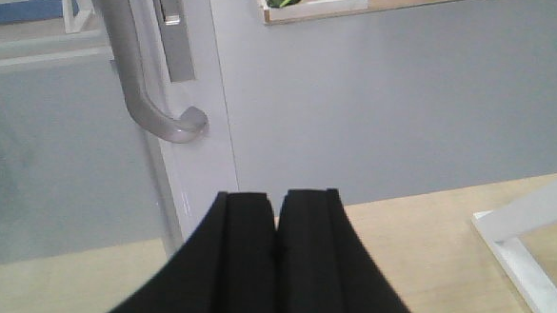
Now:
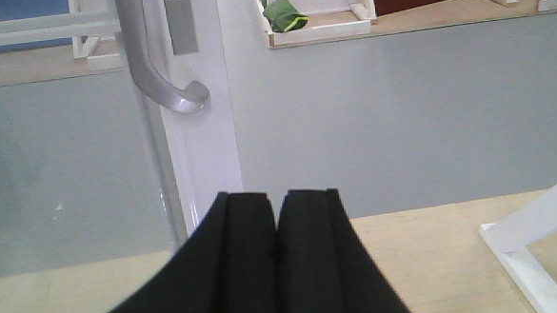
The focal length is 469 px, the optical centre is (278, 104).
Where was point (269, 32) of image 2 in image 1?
[265, 8]
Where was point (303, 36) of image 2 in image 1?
[299, 12]
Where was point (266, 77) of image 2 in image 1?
[261, 55]
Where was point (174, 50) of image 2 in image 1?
[171, 78]
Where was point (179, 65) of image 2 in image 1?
[176, 90]
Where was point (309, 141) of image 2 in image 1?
[305, 123]
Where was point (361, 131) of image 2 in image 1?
[356, 113]
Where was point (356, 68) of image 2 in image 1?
[352, 46]
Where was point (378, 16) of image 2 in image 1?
out of view
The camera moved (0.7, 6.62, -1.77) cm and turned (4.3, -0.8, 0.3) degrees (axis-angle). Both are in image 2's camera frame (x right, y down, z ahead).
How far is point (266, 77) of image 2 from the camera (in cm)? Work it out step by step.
Same point in image 1: (261, 55)
Lens distortion: small
Corrected for the turn = (261, 55) rotated by (-4.3, 0.8, -0.3) degrees = (267, 90)
Parallax in y = 90 - 77 = 13 px
Pixels from centre = 90 - 104 = -14 px
Depth = (focal length * move down - pixels from centre * move ahead) / parallax = (469 * 6.62 - (-14) * (-1.77)) / 13 = (3104.78 - 24.78) / 13 = 3080 / 13 = 236.9 cm
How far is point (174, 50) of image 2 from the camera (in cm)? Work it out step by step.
Same point in image 1: (171, 78)
Lens distortion: small
Corrected for the turn = (171, 78) rotated by (-4.3, 0.8, -0.3) degrees = (178, 114)
Parallax in y = 114 - 50 = 64 px
Pixels from centre = 114 - 104 = 10 px
Depth = (focal length * move down - pixels from centre * move ahead) / parallax = (469 * 6.62 - 10 * (-1.77)) / 64 = (3104.78 - (-17.7)) / 64 = 3122.48 / 64 = 48.8 cm
